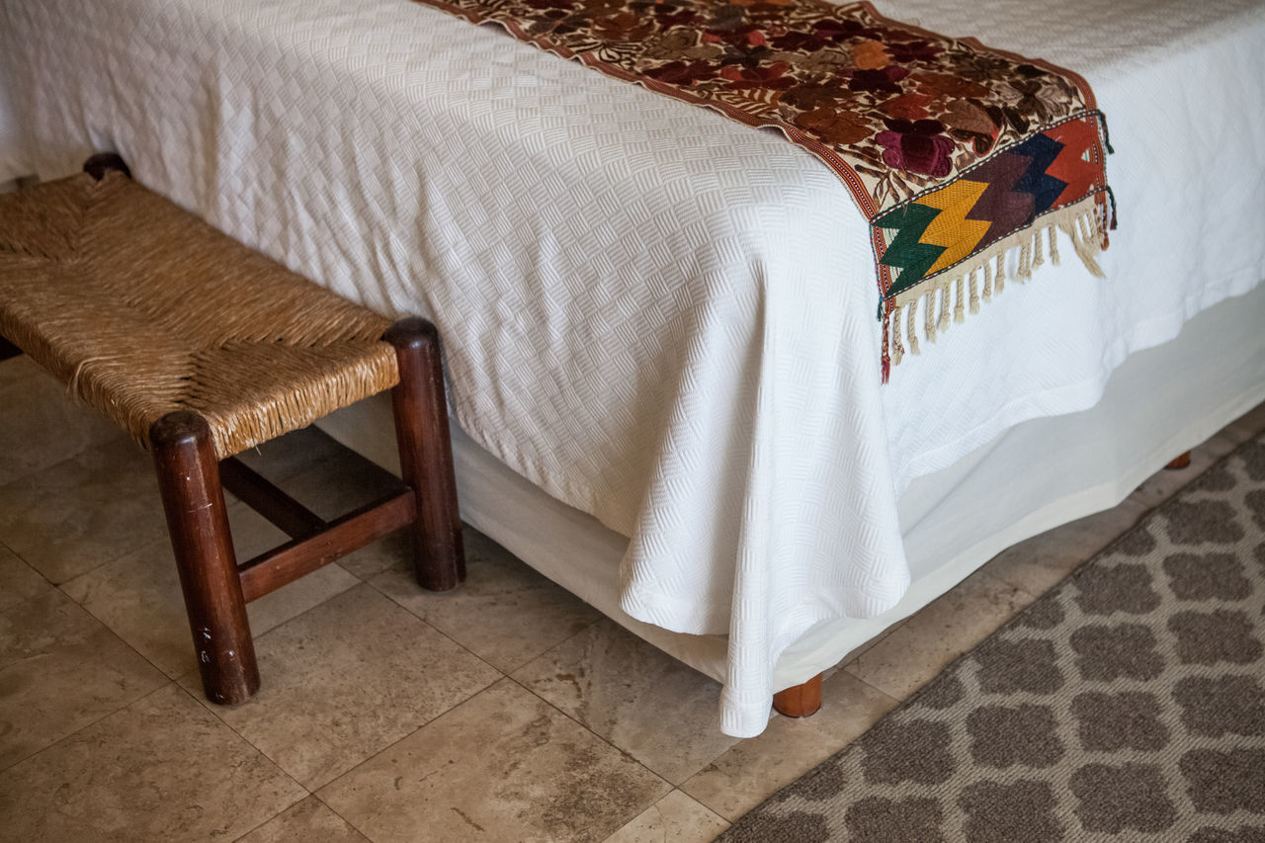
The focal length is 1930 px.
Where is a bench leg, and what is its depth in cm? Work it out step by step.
Pixel: (206, 557)
Edge pixels: (175, 413), (235, 702)
Apparent size = sqrt((235 - 175)^2 + (702 - 413)^2) = 295 px
Actual size ≈ 39.0 cm
Depth = focal length * actual size / apparent size = 1930 * 39.0 / 295 = 255.2 cm
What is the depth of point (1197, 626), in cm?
286.4
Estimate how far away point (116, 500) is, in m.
3.172
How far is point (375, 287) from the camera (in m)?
2.771
